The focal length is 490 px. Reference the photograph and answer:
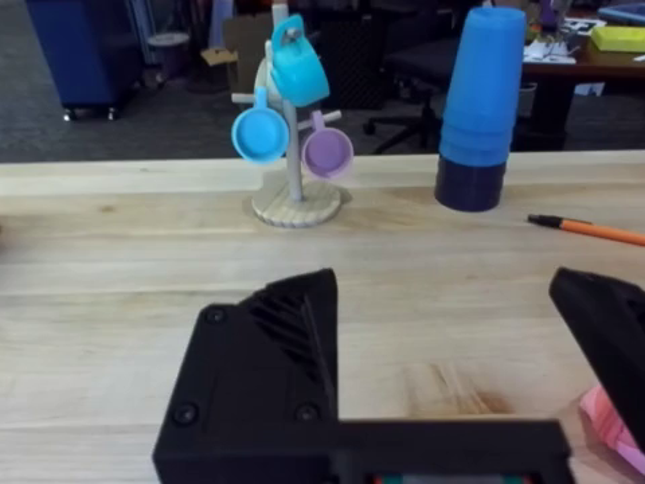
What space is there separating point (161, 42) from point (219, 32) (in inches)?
19.91

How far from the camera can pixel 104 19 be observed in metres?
3.21

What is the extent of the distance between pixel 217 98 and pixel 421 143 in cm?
162.6

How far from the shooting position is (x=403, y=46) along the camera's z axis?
95.38 inches

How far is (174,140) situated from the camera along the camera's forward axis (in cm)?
300.0

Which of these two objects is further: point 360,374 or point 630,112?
point 630,112

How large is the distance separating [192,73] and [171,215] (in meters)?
3.89

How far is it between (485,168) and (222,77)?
3.79m

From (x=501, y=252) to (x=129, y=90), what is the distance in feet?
12.32

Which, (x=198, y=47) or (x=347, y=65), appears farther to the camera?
(x=198, y=47)

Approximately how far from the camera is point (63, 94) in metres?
3.22

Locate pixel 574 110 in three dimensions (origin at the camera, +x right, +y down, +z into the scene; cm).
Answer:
(145.6, -75.6, 279.6)

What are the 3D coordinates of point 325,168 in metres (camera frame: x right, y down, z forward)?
(0.004, -0.080, 0.539)

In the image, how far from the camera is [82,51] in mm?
3066

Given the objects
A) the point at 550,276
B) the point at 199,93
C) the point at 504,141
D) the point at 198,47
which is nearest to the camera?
the point at 550,276

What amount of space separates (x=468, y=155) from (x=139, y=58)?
3.86 meters

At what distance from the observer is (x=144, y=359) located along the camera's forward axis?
0.39 meters

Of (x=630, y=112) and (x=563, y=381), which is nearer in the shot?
(x=563, y=381)

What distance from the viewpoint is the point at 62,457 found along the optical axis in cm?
31.9

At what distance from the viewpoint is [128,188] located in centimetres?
61.3

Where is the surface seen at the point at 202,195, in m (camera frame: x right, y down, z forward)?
(-0.144, -0.056, 0.594)

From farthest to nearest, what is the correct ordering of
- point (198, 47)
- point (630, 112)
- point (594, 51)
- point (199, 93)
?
point (198, 47), point (199, 93), point (630, 112), point (594, 51)

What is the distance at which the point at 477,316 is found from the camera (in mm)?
411
